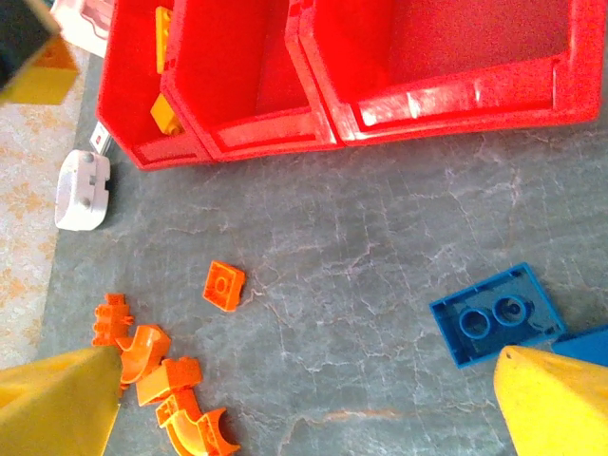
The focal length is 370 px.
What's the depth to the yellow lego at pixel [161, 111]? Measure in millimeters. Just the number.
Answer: 349
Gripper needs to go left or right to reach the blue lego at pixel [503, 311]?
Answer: right
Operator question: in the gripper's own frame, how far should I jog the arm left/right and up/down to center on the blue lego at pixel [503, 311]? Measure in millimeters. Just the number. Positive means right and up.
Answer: (88, -36)
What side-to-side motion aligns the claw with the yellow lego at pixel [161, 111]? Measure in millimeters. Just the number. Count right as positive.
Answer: -138
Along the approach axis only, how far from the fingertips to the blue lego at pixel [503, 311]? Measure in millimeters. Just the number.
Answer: 65
